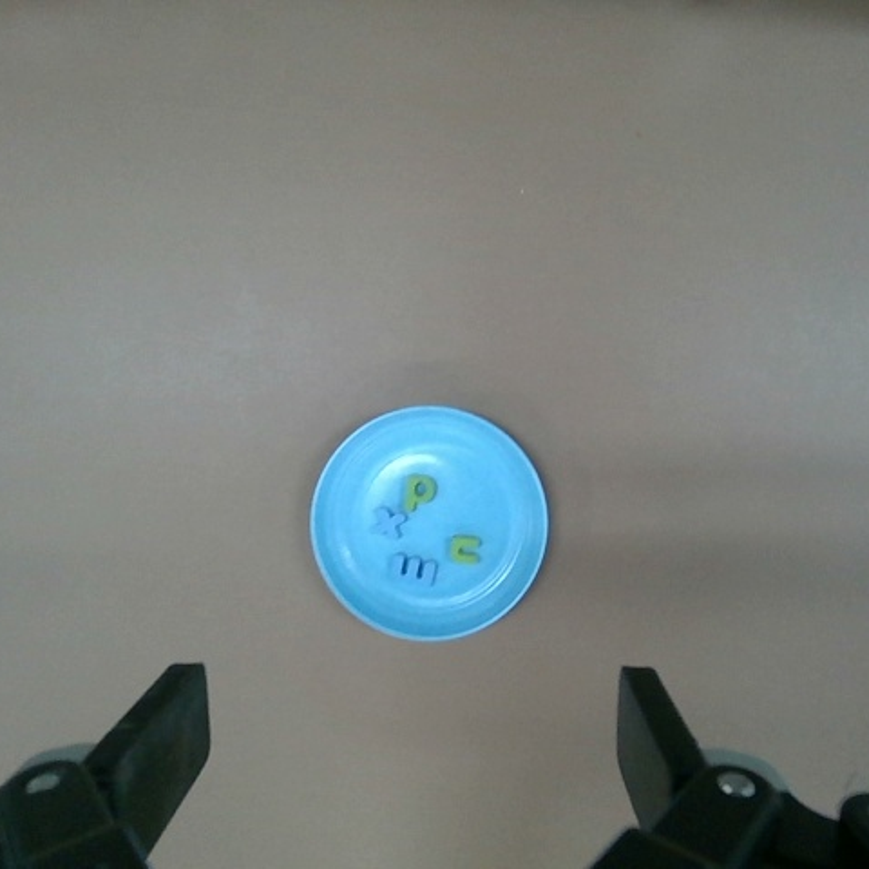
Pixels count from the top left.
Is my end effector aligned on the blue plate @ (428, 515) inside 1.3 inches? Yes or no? no
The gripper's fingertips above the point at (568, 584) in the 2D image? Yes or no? No.
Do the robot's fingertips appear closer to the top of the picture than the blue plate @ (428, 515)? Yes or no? No.
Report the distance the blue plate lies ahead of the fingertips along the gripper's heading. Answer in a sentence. The axial distance from the jaws to the blue plate is 17.6 inches.
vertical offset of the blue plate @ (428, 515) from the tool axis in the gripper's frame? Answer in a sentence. For the arm to point straight at the blue plate @ (428, 515), its up/down shift in the tool frame is 1.6 inches down.
